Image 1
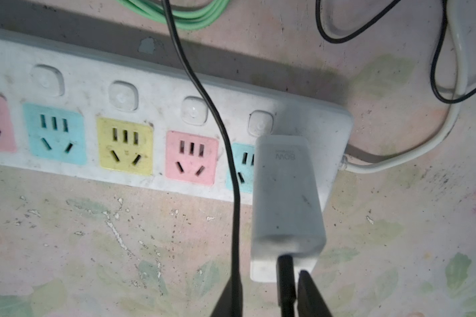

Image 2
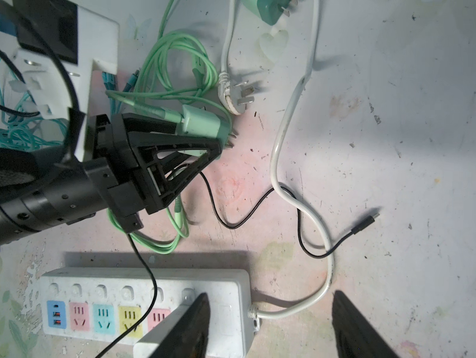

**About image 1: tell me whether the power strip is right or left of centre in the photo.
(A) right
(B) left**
B

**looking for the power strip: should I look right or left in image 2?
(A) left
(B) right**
A

